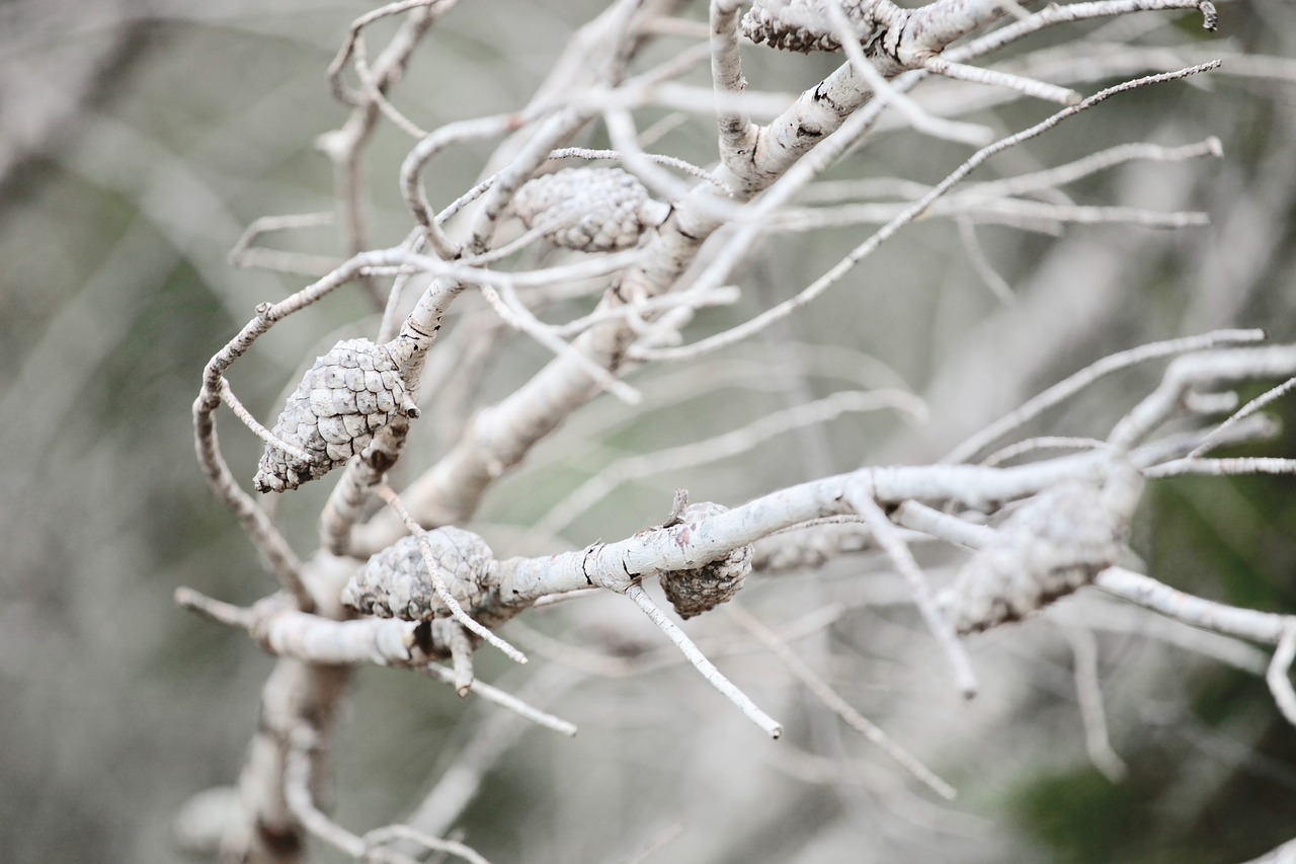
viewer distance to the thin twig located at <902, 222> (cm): 34.5
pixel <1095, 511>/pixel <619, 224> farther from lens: pixel <619, 224>
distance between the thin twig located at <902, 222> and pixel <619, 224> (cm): 10.6
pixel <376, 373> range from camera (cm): 33.7
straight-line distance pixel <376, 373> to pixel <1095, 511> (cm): 21.4
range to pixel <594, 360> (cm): 44.6
